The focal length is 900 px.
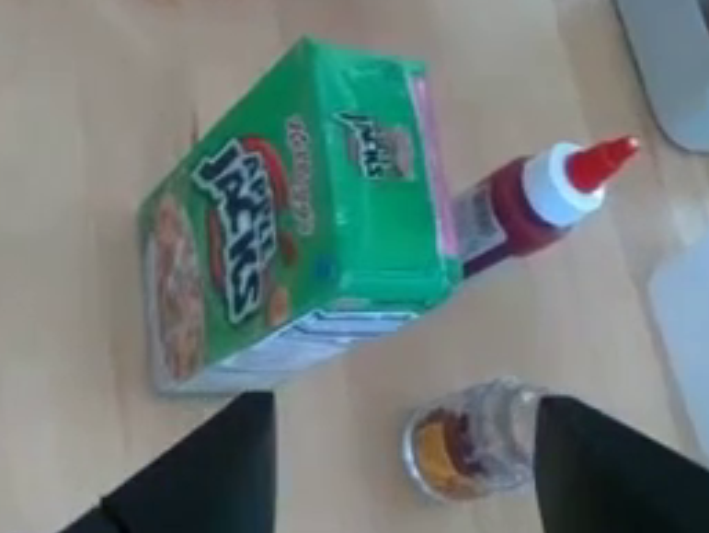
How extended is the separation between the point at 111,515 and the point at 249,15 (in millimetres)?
348

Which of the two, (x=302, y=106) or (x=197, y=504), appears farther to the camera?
(x=302, y=106)

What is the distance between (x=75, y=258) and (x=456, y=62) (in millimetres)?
231

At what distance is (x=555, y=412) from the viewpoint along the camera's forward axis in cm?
10.0

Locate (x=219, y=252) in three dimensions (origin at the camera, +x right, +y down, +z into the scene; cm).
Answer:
(-4.1, -0.4, 27.3)

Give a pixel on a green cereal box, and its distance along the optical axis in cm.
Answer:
[293,214], 24.2 cm

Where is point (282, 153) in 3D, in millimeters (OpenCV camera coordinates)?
(-20, -31, 249)

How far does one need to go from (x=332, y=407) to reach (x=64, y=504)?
0.355 ft

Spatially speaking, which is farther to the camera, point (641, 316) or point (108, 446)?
point (641, 316)

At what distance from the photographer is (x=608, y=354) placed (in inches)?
17.44

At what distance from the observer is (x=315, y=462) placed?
1.098 feet

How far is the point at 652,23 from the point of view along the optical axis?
0.529m

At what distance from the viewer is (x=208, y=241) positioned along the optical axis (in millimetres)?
279

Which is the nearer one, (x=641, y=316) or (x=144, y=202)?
(x=144, y=202)

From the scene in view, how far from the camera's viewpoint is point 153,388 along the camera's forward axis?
31.0cm

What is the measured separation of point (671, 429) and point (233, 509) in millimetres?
412

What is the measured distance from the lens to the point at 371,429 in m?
0.353

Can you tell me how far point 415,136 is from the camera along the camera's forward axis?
0.793 ft
